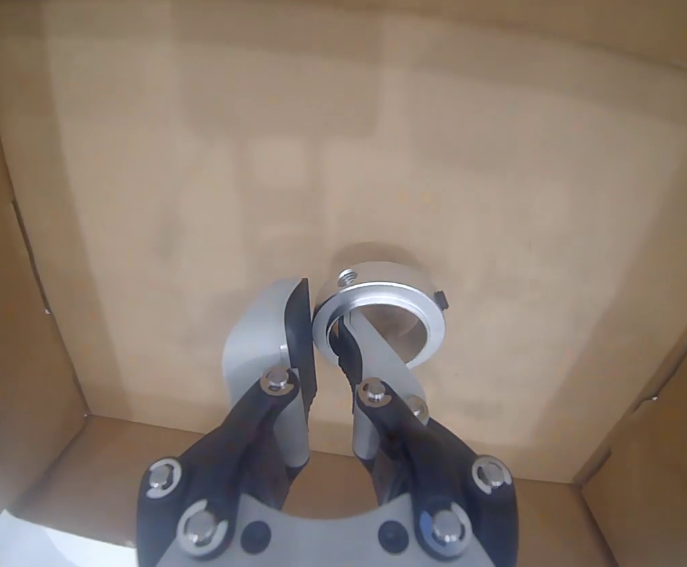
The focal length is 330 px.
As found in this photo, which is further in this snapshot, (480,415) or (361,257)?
(480,415)

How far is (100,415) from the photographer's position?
180mm

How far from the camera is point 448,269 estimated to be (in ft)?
0.442

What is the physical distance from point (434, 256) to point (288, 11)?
0.096 meters

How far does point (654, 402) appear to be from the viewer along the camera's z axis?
14.8 cm

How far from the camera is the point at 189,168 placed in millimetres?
123

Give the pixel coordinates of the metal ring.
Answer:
(381, 306)

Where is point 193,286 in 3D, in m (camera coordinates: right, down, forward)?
(-0.067, 0.001, 0.143)

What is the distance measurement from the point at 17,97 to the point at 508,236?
0.638 feet

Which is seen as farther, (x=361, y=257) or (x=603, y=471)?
(x=603, y=471)

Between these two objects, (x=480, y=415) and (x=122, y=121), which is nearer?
(x=122, y=121)

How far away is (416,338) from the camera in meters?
0.126

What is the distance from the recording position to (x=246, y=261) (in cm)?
13.8

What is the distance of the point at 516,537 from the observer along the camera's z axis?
60 millimetres

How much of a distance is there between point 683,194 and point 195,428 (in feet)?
0.825

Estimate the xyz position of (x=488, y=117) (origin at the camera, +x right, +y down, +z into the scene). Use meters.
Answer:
(0.048, -0.055, 0.113)

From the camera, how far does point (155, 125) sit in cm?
11.8

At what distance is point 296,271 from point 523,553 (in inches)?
7.03
